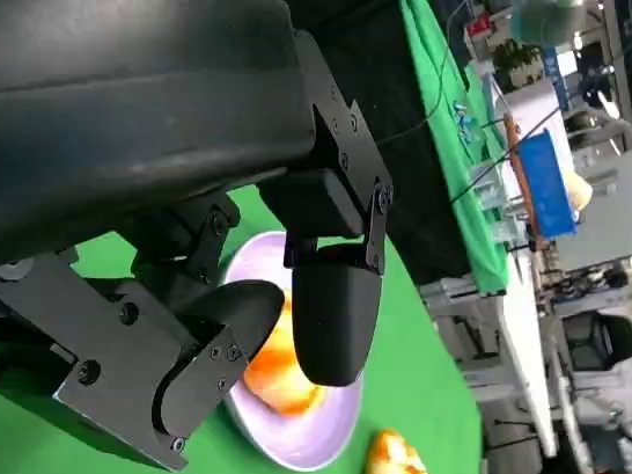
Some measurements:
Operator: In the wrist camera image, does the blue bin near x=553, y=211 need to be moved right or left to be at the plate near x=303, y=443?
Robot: Left
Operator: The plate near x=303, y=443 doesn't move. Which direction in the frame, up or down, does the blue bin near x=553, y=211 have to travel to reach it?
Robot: Down
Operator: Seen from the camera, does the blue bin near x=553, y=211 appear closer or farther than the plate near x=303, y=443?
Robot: Farther
